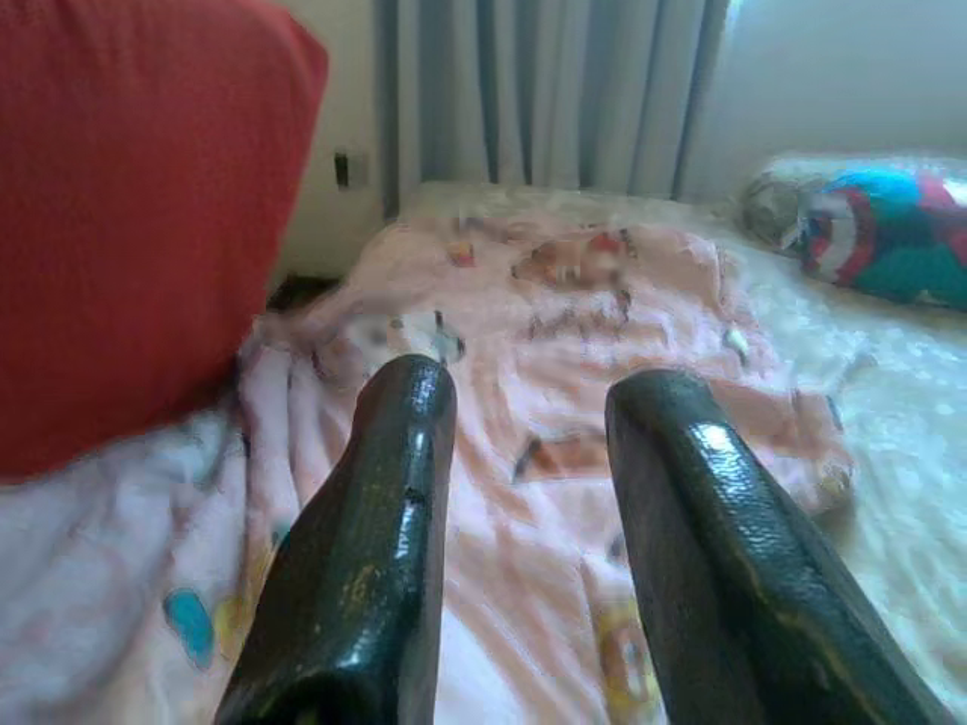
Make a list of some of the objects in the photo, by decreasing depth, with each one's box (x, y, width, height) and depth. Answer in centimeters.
1. grey curtain: [379, 0, 346, 208], 118.8 cm
2. colorful pillow: [798, 169, 169, 141], 90.7 cm
3. red pillow: [0, 0, 328, 474], 40.4 cm
4. pink patterned blanket: [0, 218, 852, 505], 36.6 cm

